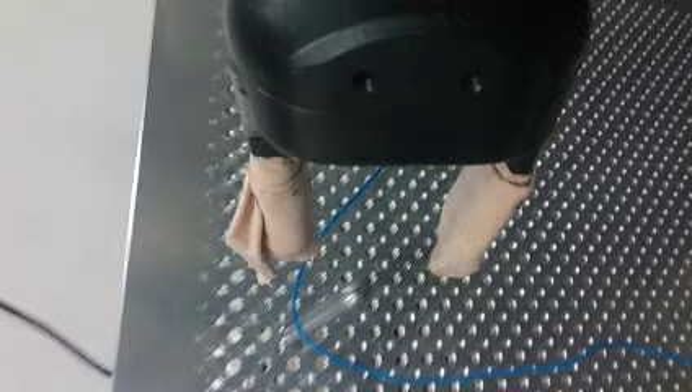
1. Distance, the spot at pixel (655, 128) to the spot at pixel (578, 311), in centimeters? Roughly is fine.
Around 24 cm, point to point.
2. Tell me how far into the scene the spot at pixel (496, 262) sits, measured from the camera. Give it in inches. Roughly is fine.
17 in, roughly.
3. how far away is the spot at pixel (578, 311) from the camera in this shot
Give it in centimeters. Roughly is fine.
Looks like 42 cm.
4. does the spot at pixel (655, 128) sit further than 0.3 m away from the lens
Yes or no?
Yes
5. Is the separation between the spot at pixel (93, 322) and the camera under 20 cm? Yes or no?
No
